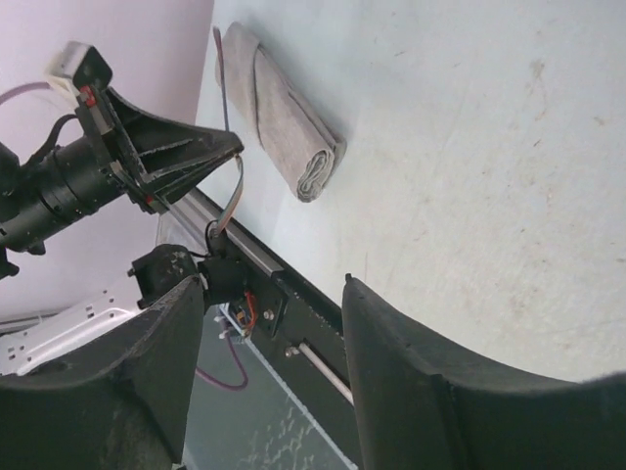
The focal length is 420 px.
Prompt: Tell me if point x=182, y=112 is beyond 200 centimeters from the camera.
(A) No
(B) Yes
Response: (A)

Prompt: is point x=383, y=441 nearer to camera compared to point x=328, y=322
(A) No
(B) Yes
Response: (B)

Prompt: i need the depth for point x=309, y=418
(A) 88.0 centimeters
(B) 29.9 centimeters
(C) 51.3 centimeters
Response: (C)

